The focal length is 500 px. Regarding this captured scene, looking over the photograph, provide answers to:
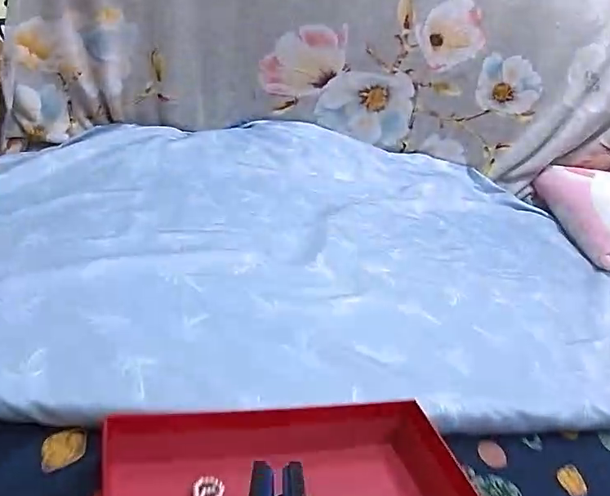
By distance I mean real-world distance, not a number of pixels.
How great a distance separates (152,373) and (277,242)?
312 millimetres

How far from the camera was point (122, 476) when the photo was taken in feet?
1.007

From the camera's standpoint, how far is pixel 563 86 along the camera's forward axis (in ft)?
3.491

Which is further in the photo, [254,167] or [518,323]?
[254,167]

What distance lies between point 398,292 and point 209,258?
227 millimetres

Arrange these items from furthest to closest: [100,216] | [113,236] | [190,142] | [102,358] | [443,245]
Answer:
[190,142] > [443,245] > [100,216] > [113,236] > [102,358]

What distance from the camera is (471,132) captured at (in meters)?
1.143

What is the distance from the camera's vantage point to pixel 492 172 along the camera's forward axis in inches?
46.51

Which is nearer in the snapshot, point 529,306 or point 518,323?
point 518,323

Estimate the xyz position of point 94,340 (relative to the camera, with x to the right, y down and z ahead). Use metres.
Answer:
(-0.177, 0.073, 0.391)

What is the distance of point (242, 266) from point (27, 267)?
239 mm

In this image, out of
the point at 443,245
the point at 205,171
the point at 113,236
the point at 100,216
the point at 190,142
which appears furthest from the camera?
the point at 190,142

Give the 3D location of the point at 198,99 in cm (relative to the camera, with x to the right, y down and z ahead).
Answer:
(-22.4, -32.8, 104.1)

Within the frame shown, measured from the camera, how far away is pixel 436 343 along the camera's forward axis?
50.0 cm

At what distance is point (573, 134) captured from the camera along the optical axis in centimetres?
109.5

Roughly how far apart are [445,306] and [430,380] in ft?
0.561

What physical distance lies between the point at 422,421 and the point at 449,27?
91.3 centimetres

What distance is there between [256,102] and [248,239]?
0.523 meters

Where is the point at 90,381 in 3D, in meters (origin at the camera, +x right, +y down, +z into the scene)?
(-0.164, 0.097, 0.348)

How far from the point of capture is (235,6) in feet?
3.064

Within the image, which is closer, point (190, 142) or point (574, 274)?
point (574, 274)

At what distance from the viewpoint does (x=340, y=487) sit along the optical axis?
13.45 inches

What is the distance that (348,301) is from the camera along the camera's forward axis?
1.779 feet
